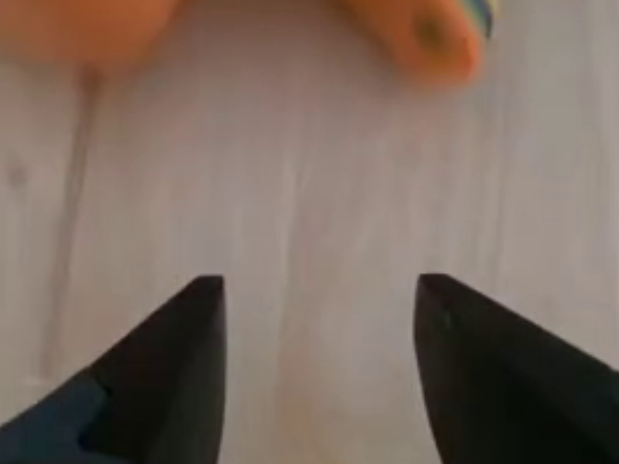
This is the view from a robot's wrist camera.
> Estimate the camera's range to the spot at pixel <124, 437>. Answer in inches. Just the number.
2.4
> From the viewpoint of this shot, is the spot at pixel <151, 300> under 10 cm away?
no
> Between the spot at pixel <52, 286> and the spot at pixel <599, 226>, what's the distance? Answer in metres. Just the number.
0.122
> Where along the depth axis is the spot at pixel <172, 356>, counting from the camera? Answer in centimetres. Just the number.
7.8
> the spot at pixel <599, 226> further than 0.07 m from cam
yes
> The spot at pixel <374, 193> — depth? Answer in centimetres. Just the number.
16.9
